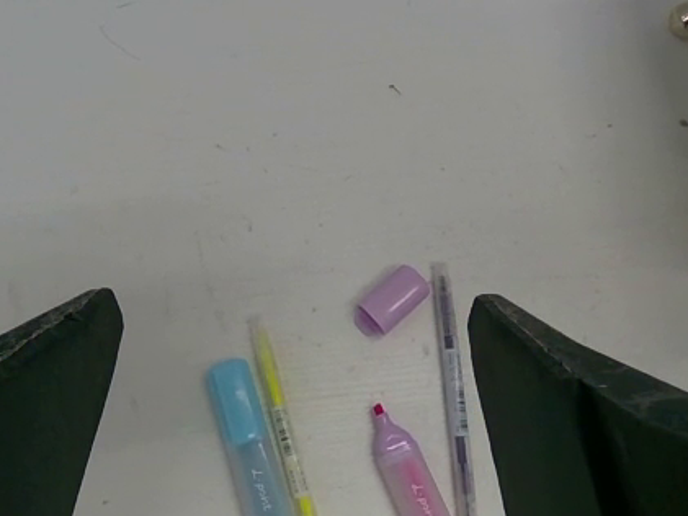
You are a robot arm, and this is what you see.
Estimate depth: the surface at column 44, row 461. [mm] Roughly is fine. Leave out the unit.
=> 111
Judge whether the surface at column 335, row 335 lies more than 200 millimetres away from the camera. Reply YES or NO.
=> YES
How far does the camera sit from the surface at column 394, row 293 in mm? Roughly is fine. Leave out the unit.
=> 370
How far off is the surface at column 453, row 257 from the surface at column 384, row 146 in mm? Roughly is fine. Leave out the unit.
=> 86
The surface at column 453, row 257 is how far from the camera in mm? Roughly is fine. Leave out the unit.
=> 400
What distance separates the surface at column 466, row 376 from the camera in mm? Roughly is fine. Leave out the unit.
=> 376
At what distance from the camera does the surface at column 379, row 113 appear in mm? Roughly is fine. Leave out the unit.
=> 429
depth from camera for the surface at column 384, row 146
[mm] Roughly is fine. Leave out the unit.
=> 421
